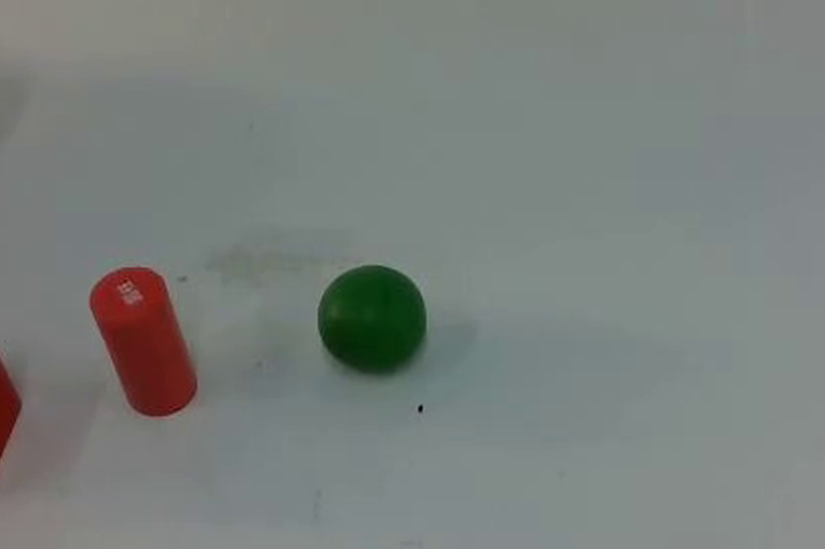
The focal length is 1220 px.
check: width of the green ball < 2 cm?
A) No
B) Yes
A)
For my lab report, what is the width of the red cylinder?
2.7 cm.
